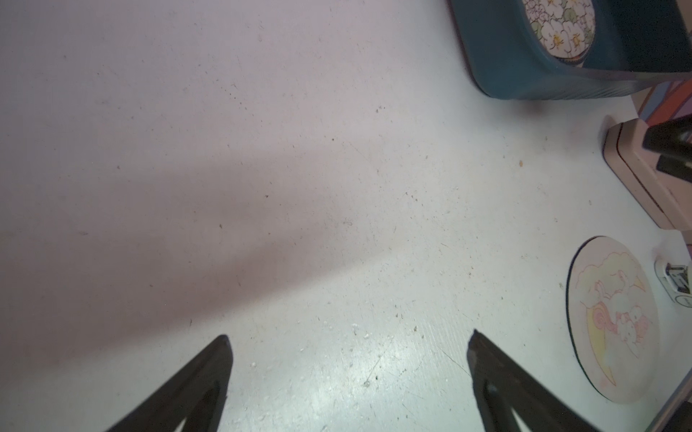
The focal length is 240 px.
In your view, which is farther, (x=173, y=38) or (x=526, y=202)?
(x=526, y=202)

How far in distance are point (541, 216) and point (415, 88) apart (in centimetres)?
20.0

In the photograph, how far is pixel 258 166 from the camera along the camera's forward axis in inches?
7.12

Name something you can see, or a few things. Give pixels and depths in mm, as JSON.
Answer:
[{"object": "flat beige block", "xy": [633, 182], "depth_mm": 341}]

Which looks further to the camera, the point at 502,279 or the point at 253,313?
the point at 502,279

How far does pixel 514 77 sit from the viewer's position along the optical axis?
9.34 inches

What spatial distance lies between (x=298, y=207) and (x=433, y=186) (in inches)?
5.14

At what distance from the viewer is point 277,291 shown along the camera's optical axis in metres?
0.172

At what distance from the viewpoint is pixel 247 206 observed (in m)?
0.174

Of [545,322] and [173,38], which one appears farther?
[545,322]

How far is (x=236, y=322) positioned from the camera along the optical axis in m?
0.160

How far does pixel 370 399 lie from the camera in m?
0.181

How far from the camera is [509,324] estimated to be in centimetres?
23.7

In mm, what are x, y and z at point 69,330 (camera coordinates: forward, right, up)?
(133, -152, -61)

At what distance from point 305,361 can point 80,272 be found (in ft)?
0.469

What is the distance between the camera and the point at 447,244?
228 mm

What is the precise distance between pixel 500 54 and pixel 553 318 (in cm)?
26.2

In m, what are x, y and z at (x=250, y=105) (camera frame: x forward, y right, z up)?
(0.186, -0.074, 0.077)
